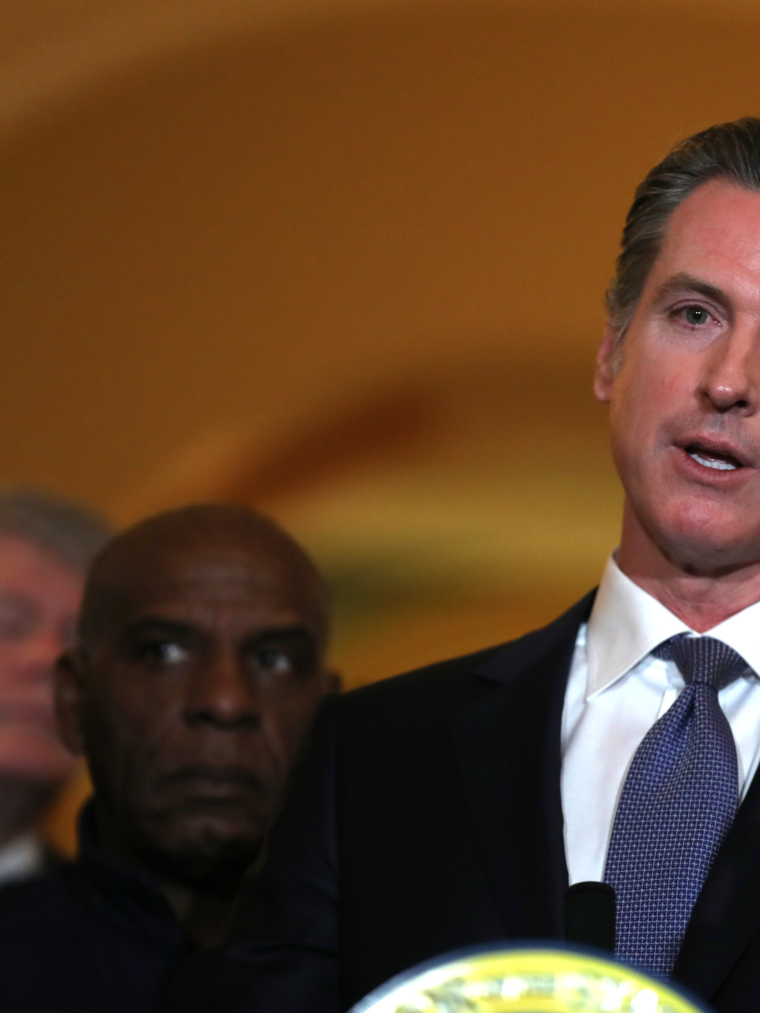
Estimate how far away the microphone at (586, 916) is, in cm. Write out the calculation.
Edges: (589, 881), (590, 946)
True size across the view: about 3.1 cm
Apparent size = sqrt((590 - 589)^2 + (946 - 881)^2) = 65 px
Focal length: about 8720 px
Depth = focal length * true size / apparent size = 8720 * 3.1 / 65 = 415.9 cm
